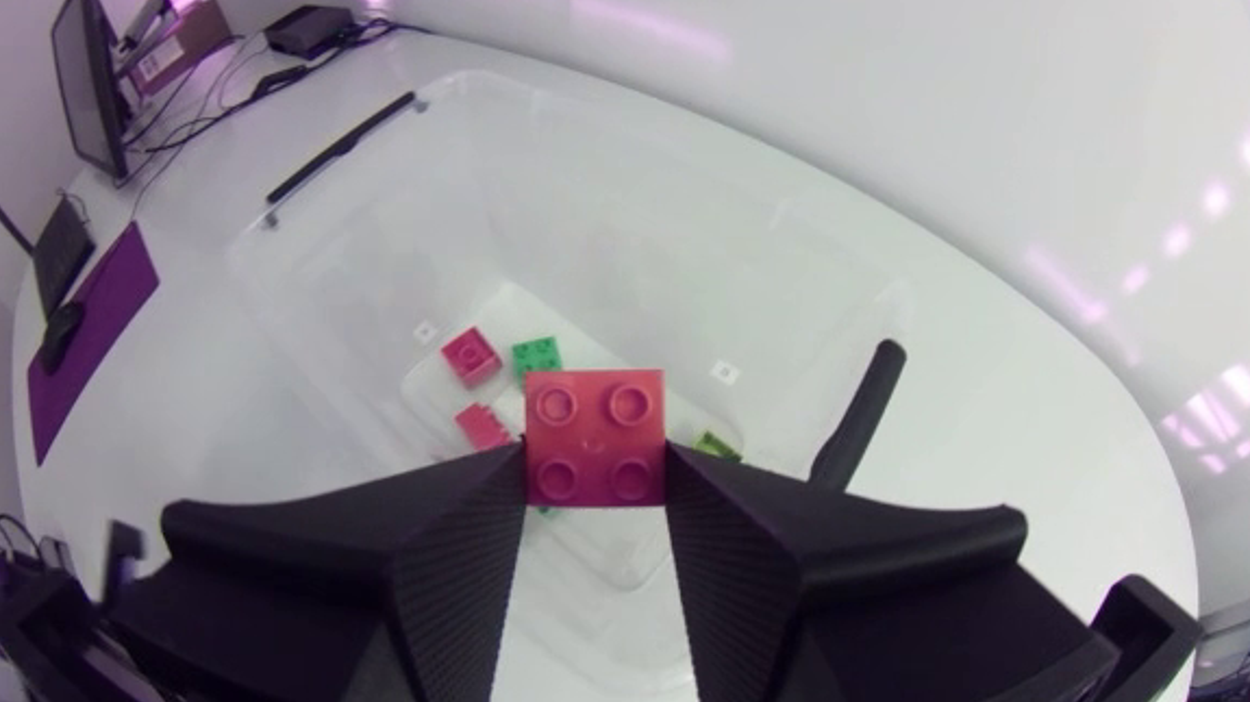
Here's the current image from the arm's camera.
<question>width check, the pink brick @ (594, 411) vs 6 cm: is it wider
Answer yes or no.</question>
<answer>no</answer>
<question>closer one? the green brick @ (531, 353) / the pink brick @ (594, 411)</question>
<answer>the pink brick</answer>
<question>Estimate how far the pink brick @ (594, 411) lies from the green brick @ (531, 353) in the physical scene. (in cm)</question>
<answer>24.1 cm</answer>
